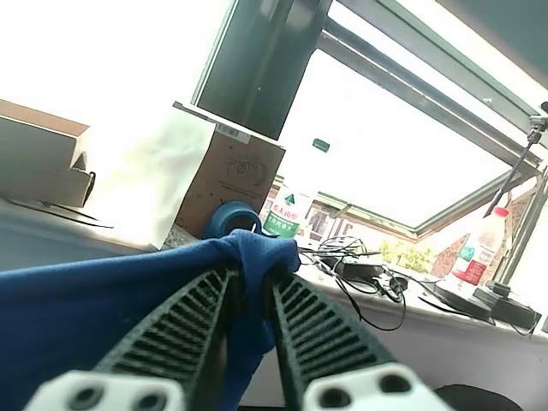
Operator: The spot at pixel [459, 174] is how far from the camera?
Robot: That's 1.176 metres.
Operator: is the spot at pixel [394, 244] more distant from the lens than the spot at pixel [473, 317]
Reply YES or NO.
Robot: YES
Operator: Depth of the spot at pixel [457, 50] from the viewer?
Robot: It's roughly 0.918 metres from the lens.
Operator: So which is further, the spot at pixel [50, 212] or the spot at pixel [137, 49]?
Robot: The spot at pixel [137, 49].
